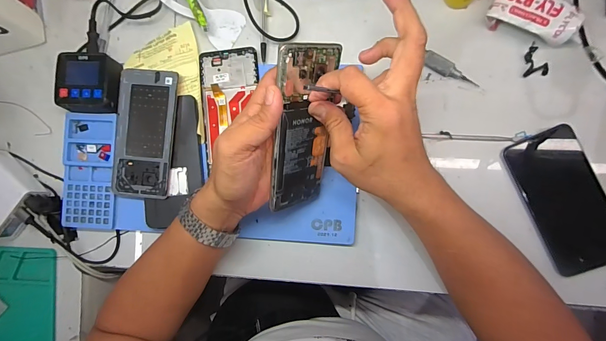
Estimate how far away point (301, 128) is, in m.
0.311
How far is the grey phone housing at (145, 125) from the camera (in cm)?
39.2
